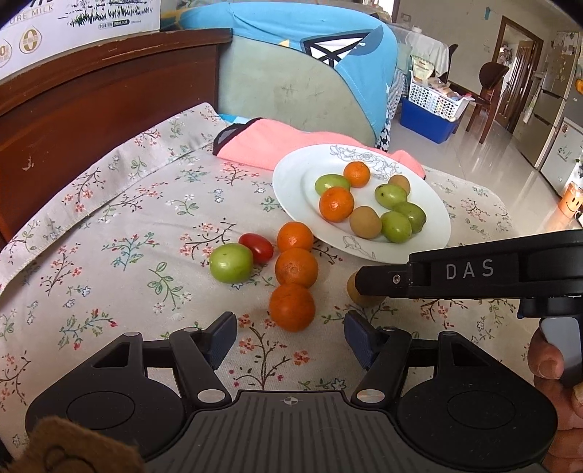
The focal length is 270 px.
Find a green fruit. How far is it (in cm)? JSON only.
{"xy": [230, 263], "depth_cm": 18.7}
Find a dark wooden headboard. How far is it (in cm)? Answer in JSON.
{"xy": [91, 102], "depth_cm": 21.3}
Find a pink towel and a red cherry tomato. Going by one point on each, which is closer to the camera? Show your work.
Pink towel: pixel (262, 142), depth ≈ 33.1 cm
Red cherry tomato: pixel (257, 247), depth ≈ 21.1 cm
Comparison: 21.1 < 33.1
Answer: red cherry tomato
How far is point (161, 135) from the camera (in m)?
0.321
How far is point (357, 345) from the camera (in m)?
0.115
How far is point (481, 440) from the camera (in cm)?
3.7
